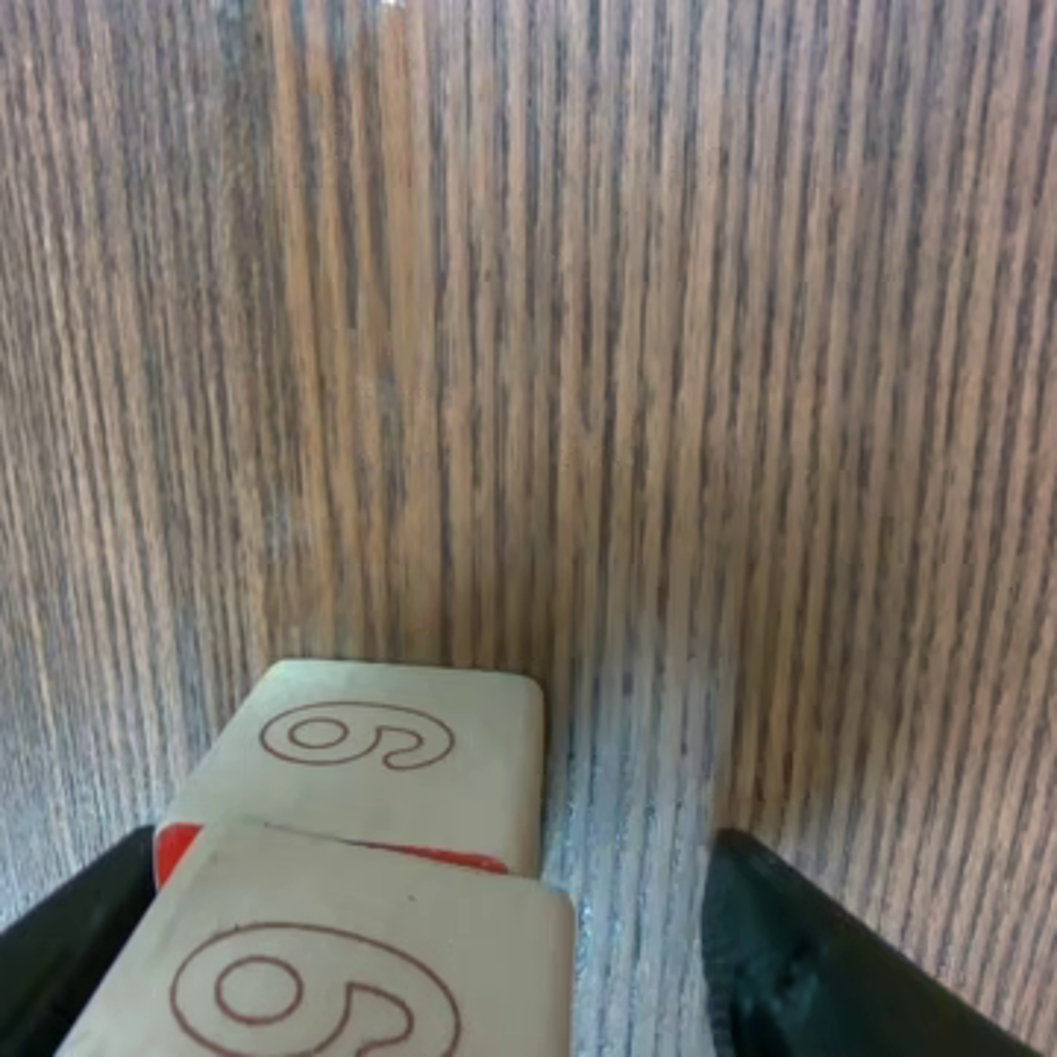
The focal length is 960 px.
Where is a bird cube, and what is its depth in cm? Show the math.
Pixel: (371, 753)
Opposite edges: (195, 772), (539, 764)
Span in the image = √((539 − 195)² + (772 − 764)²) = 344 px
True span ≈ 3.0 cm
Distance from the camera = focal length × true span / span in the image = 960 × 3.0 / 344 = 8.4 cm
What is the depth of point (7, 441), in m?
0.101
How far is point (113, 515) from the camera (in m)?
0.101
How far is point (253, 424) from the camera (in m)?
0.096
